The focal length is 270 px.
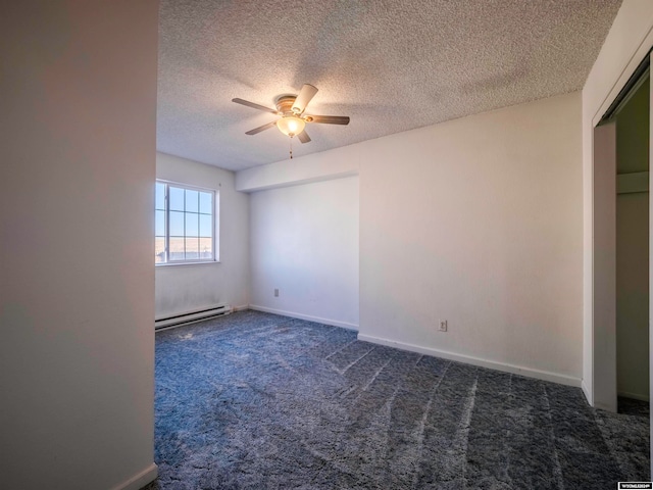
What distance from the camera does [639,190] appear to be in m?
2.12

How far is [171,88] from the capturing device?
2334 millimetres

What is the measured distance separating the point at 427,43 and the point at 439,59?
221 mm

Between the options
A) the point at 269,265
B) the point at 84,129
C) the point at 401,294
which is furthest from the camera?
the point at 269,265

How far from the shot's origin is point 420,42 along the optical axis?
1797 mm

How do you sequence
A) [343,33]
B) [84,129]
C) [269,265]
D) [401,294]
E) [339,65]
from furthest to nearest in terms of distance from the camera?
[269,265] > [401,294] > [339,65] > [343,33] > [84,129]

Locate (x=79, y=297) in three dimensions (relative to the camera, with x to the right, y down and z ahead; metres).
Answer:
(-1.07, 0.23, 1.17)

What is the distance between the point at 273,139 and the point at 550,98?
2.90 metres

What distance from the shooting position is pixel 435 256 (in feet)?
9.96

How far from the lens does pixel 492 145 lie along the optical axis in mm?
2717

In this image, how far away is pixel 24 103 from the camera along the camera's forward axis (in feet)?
3.36

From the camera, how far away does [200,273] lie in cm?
457

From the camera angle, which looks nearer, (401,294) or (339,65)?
(339,65)

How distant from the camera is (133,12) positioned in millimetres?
1325

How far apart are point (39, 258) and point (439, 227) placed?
121 inches

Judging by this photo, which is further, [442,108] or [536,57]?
[442,108]

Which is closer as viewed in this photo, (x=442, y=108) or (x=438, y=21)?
(x=438, y=21)

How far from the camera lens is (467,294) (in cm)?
284

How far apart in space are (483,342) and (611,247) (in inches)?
52.5

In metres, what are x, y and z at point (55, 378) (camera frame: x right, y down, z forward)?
(-1.10, 0.54, 1.10)

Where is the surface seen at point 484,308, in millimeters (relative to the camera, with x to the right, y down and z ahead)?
(1603, 648, 2756)

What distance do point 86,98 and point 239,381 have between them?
2.30 metres

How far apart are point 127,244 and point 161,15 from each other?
1366 mm
